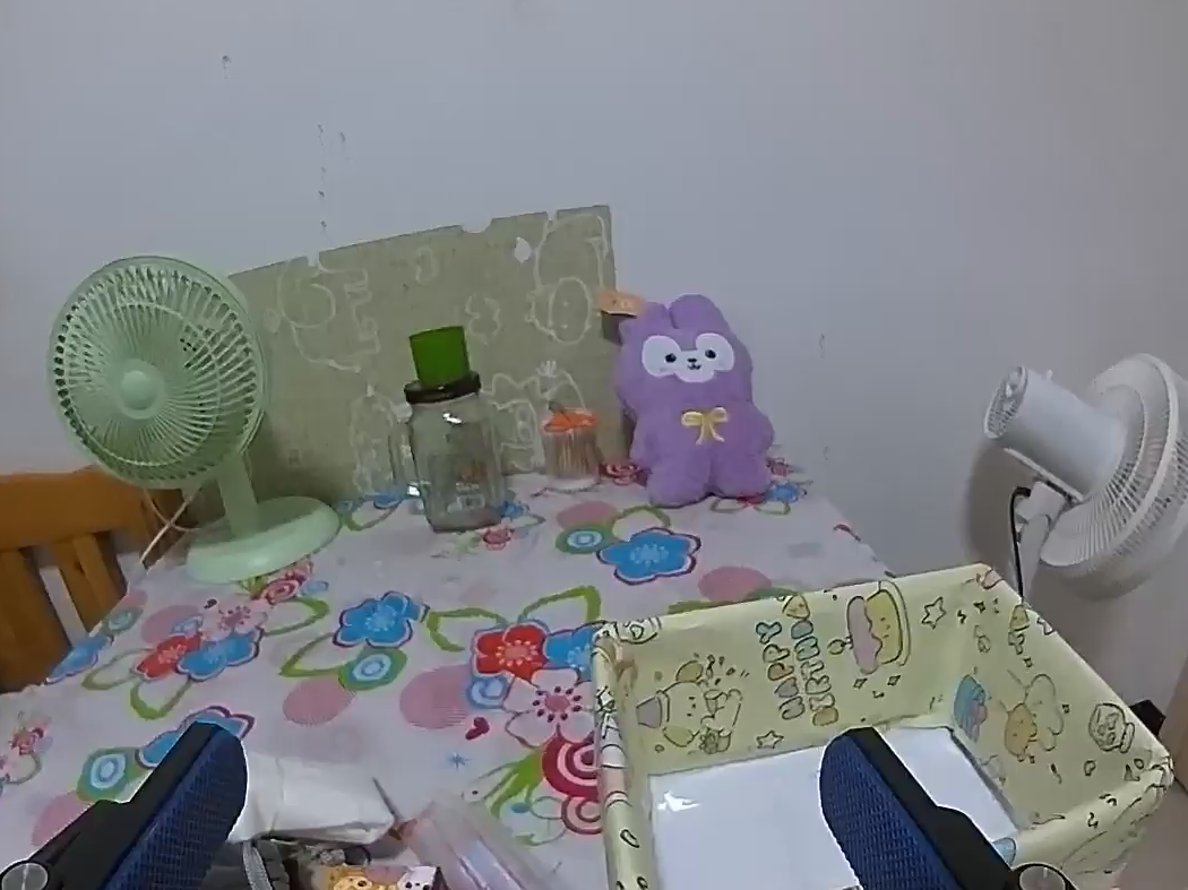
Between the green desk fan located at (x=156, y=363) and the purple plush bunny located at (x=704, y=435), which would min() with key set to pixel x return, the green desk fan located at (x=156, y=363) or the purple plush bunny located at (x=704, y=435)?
The green desk fan.
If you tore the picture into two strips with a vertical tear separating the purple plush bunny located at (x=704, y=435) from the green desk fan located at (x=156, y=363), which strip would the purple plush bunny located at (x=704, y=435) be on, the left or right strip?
Right.
